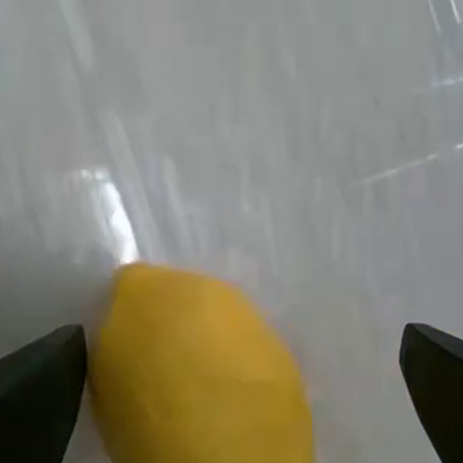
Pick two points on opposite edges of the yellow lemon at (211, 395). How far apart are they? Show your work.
Actual size ≈ 5.2 cm
Opposite edges: (93, 395), (304, 395)
Size in the image = 304 - 93 = 211 px
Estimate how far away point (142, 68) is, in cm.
15.0
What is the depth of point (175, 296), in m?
0.116
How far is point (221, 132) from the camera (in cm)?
15.6
